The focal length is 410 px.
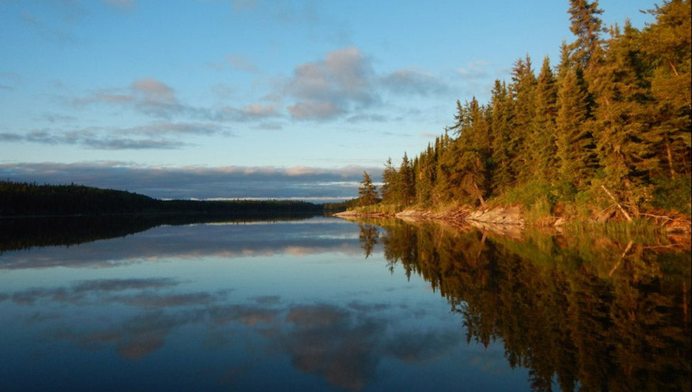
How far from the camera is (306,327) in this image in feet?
33.0

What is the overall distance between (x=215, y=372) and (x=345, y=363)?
2371mm

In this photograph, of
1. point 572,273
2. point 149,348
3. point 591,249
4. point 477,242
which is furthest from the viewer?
point 477,242

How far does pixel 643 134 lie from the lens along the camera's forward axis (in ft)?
105

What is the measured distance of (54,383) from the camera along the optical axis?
6883mm

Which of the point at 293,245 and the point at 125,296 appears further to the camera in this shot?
the point at 293,245

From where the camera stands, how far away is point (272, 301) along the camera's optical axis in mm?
12992

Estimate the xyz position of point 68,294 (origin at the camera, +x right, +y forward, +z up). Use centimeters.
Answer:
(-951, 1409, -337)

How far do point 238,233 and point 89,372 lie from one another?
40768mm

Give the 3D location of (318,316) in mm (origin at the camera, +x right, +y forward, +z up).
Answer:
(-737, 11102, -3255)

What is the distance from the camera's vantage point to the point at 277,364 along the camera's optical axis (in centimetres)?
773

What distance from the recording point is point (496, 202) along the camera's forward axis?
65250mm

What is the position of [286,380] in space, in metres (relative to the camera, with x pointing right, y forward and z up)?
(-1.01, 7.05, -3.16)

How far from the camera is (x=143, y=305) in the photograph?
12.4 m

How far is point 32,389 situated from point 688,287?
1676cm

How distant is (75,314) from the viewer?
11.5 meters

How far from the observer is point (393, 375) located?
7.27 m

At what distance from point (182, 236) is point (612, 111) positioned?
40736mm

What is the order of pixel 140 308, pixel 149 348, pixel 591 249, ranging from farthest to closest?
pixel 591 249
pixel 140 308
pixel 149 348

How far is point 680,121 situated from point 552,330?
30.7 meters

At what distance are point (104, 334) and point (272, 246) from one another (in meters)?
20.8

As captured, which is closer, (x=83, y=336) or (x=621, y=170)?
(x=83, y=336)

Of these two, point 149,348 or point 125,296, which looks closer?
point 149,348
